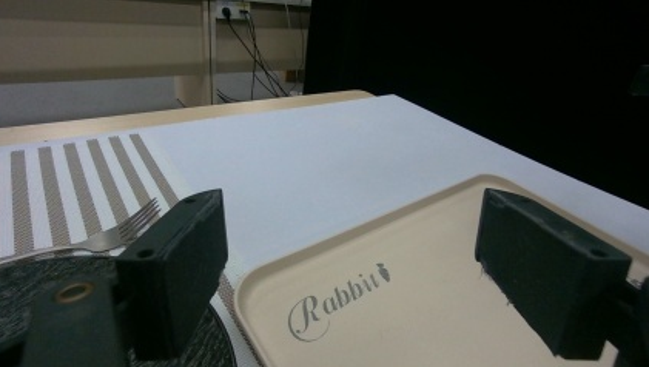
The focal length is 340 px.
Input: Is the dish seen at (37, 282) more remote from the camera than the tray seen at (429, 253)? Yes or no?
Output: No
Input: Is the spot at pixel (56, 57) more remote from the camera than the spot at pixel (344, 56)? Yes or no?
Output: No
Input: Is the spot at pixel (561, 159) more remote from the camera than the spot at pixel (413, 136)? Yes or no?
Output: Yes
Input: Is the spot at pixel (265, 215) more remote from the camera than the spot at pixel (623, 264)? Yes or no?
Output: Yes
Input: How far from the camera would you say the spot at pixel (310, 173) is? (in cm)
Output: The camera is 40.8 cm from the spot at pixel (310, 173).
